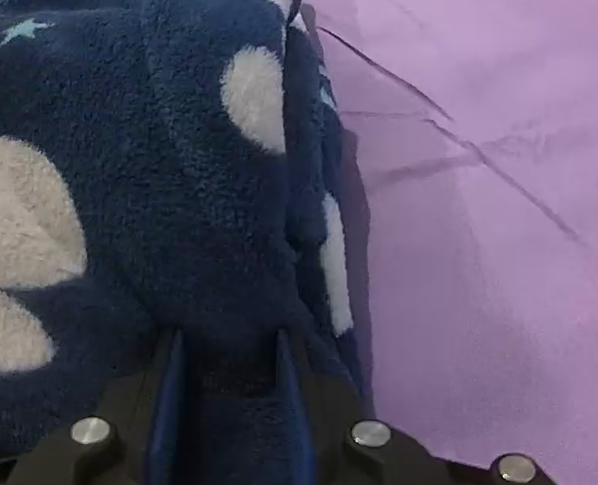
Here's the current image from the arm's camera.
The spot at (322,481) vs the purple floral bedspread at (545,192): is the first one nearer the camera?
Yes.

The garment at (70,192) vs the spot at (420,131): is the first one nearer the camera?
Yes.

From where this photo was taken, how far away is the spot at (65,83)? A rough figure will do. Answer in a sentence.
The distance between the lens and the spot at (65,83) is 0.12 metres.

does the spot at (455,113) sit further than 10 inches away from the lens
No.

